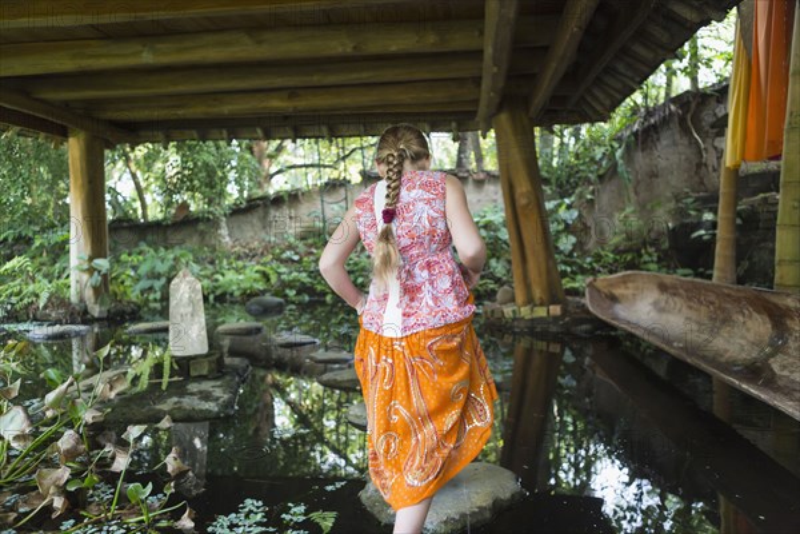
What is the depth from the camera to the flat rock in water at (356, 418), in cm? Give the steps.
Edge pixels: (360, 402), (360, 430)
Physical size across the line of sight: about 17.8 cm
Size in the image = 430 - 402 = 28 px
Focal length: about 600 px
Distance = focal length * physical size / size in the image = 600 * 17.8 / 28 = 381.4 cm
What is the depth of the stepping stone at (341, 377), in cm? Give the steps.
Edge pixels: (318, 382), (357, 377)
Physical size across the line of sight: about 31.6 cm
Size in the image = sqrt((357 - 318)^2 + (382 - 377)^2) = 39 px
Distance = focal length * physical size / size in the image = 600 * 31.6 / 39 = 486.2 cm
